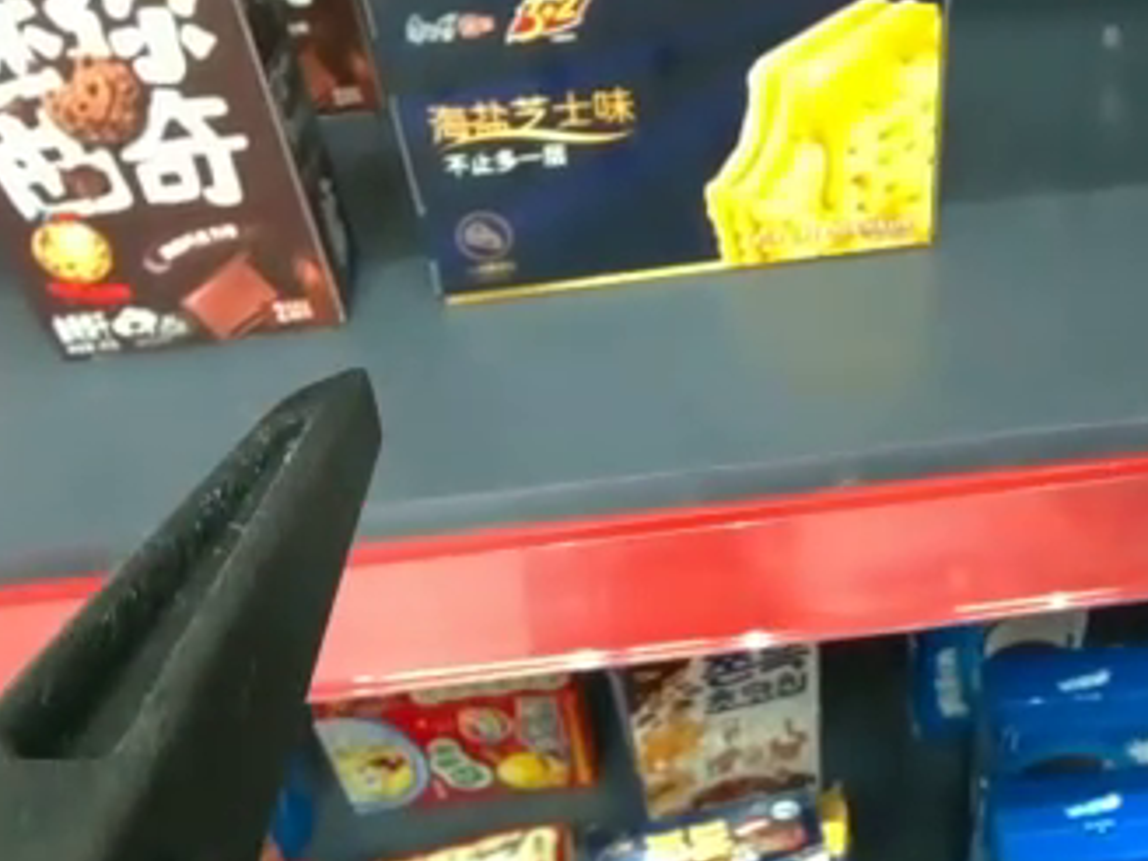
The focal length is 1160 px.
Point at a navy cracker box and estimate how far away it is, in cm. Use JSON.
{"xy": [656, 64], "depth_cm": 32.0}
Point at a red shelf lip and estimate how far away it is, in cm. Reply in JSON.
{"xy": [866, 558], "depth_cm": 29.8}
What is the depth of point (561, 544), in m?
0.29
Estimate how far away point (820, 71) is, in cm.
33.0
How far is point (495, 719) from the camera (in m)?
0.63
